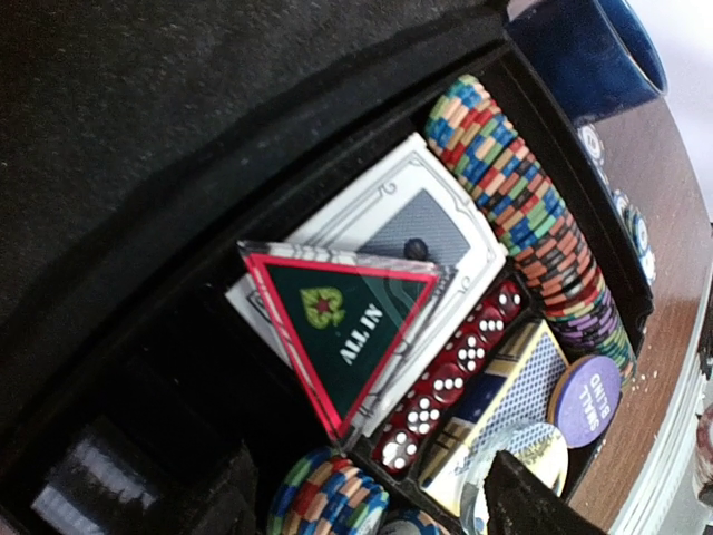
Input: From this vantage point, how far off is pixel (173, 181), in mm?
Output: Estimated at 85 mm.
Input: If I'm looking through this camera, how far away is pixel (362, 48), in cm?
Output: 11.6 cm or so.
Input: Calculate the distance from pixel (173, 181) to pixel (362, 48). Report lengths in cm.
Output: I'd say 8.0 cm.
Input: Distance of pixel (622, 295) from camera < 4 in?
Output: no
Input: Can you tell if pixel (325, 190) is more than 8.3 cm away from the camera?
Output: yes
